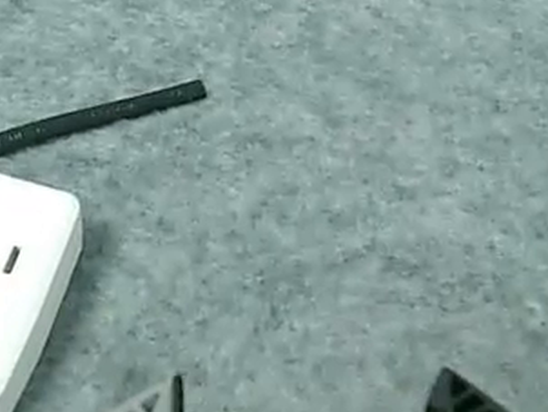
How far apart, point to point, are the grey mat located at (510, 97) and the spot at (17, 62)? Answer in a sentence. A string stretched from the grey mat located at (510, 97) to the spot at (17, 62) would measure 5.5 in.
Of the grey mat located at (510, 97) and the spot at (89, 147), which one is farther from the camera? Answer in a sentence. Comparing the grey mat located at (510, 97) and the spot at (89, 147), the more distant object is the grey mat located at (510, 97).
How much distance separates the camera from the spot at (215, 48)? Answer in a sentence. The estimated depth of the spot at (215, 48) from the camera is 9.2 in.
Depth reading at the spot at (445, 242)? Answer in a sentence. The estimated depth of the spot at (445, 242) from the camera is 8.2 in.
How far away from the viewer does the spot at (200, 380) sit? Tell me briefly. The spot at (200, 380) sits 6.9 in from the camera.
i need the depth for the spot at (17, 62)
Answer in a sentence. The image puts the spot at (17, 62) at a depth of 8.6 in.
